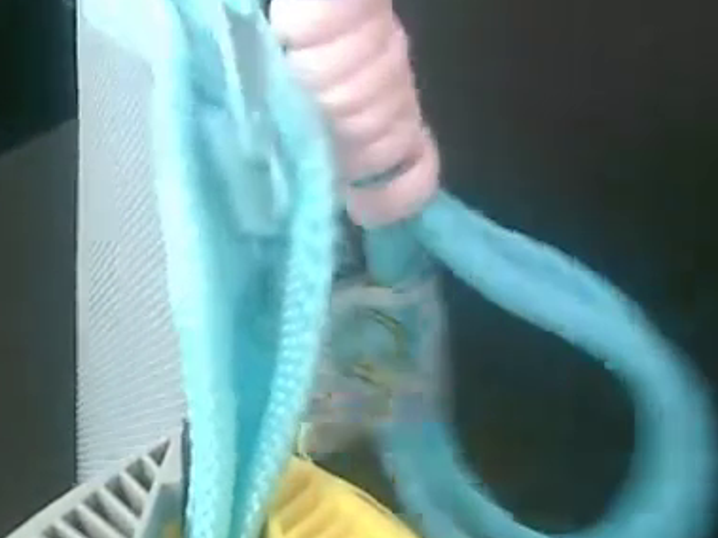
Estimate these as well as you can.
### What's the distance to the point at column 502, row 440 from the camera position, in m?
0.31 m.

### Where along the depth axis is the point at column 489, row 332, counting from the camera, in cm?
34 cm.

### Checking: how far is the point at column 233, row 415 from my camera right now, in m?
0.11 m.

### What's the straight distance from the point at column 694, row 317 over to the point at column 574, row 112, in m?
0.13 m.

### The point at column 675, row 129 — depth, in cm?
41 cm.

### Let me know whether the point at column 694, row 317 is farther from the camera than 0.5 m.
No.

